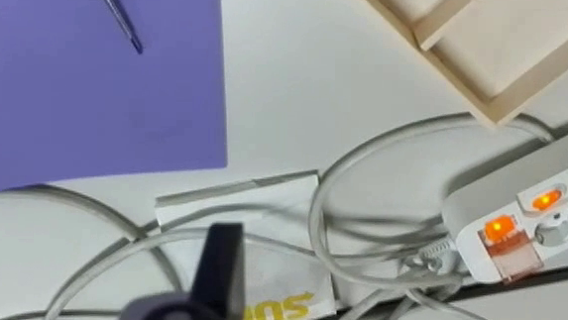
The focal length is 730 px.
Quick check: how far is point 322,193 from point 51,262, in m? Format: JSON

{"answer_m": 0.22}

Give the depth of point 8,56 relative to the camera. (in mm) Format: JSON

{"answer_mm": 465}

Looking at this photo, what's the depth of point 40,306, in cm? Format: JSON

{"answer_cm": 61}

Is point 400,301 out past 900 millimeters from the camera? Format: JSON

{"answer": false}

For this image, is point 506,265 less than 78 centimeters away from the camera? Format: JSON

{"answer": true}

